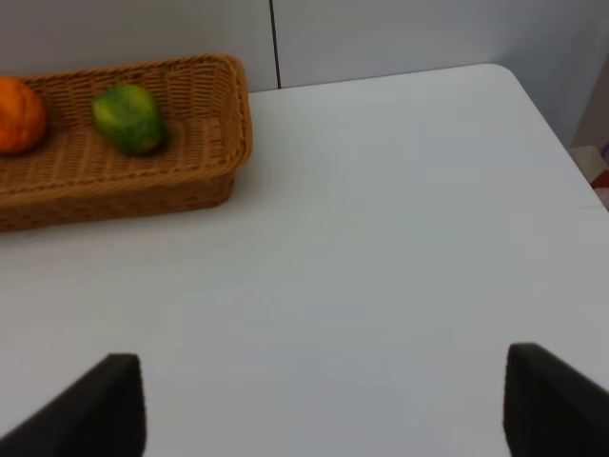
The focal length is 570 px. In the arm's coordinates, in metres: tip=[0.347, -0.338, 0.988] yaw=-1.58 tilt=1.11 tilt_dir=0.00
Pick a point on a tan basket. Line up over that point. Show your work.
Tan basket: at (125, 190)
Spot straight below the gripper: below the picture
Gap right in the picture ≈ -0.157 m
Gap up in the picture ≈ 0.288 m
Picture right, in the arm's axes = (cos(yaw), sin(yaw)) = (cos(-1.58), sin(-1.58)) = (-0.009, -1.000)
Picture up, in the arm's axes = (-sin(yaw), cos(yaw)) = (1.000, -0.009)
Move = gap right * picture right + gap up * picture up = -0.157 * (-0.009, -1.000) + 0.288 * (1.000, -0.009) = (0.289, 0.154) m
New position = tip + move = (0.347, -0.338) + (0.289, 0.154) = (0.636, -0.184) m
Length of the move = sqrt(0.289^2 + 0.154^2) = 0.327 m
Lined up to begin with (within 0.02 m)? 0.327 >= 0.02, so no
